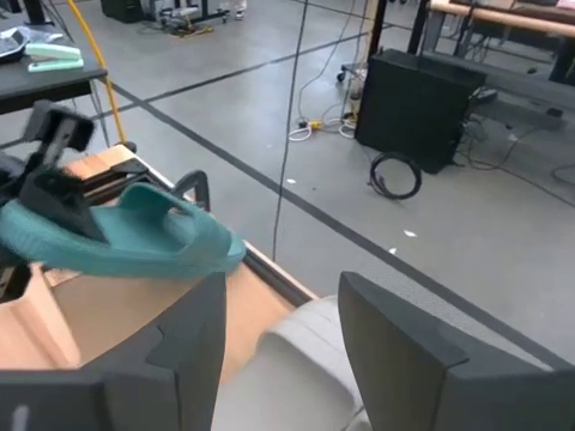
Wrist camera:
closest to cam between the spot at (507,77) and the spot at (146,331)?
(A) the spot at (507,77)
(B) the spot at (146,331)
-> (B) the spot at (146,331)
Find the distance between the spot at (533,299) and the camera.
(A) 9.5 feet
(B) 5.7 feet
-> (B) 5.7 feet
Figure out whether the spot at (74,283) or the spot at (524,236) is nearer the camera.
(A) the spot at (74,283)
(B) the spot at (524,236)
-> (A) the spot at (74,283)
How far back from the lens is the spot at (328,266)?
(A) 5.9 feet
(B) 11.1 feet
(C) 1.7 feet
(D) 3.1 feet
-> (A) 5.9 feet
